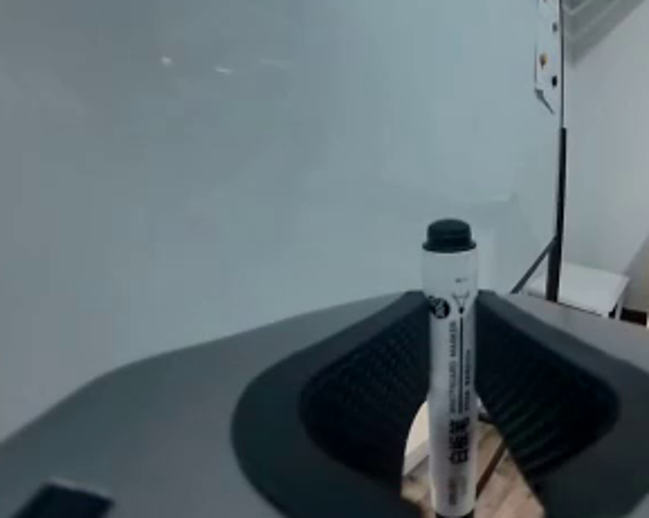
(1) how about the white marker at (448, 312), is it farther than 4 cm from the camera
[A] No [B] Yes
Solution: [B] Yes
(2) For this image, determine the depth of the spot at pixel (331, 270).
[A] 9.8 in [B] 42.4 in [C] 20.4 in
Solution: [A] 9.8 in
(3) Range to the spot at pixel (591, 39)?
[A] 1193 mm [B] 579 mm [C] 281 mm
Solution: [A] 1193 mm
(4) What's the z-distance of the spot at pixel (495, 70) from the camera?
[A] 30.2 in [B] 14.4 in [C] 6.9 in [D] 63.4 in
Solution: [B] 14.4 in
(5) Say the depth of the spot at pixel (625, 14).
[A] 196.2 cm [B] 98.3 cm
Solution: [B] 98.3 cm
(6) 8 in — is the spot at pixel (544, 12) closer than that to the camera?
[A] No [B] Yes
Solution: [A] No
